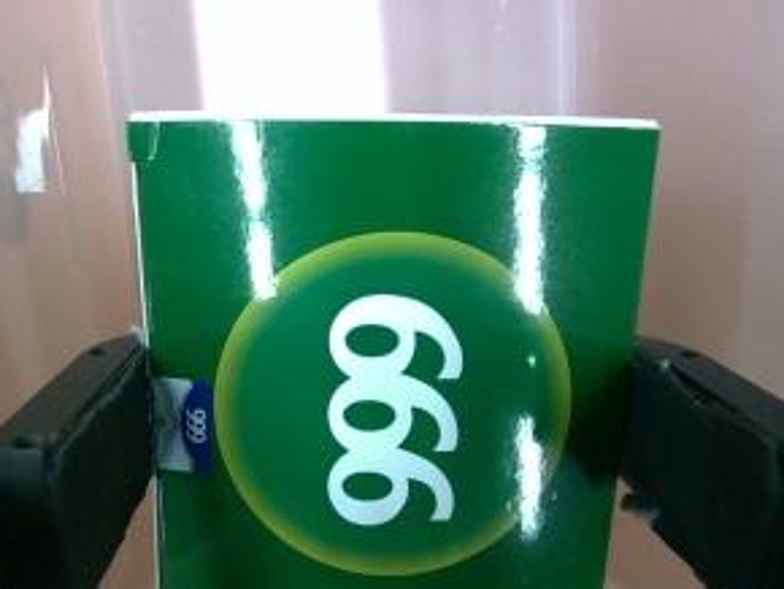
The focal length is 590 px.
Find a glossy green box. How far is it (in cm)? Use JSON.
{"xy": [390, 260], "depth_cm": 8.1}
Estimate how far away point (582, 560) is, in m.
0.088
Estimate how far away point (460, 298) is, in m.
0.081
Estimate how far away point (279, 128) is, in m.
0.078
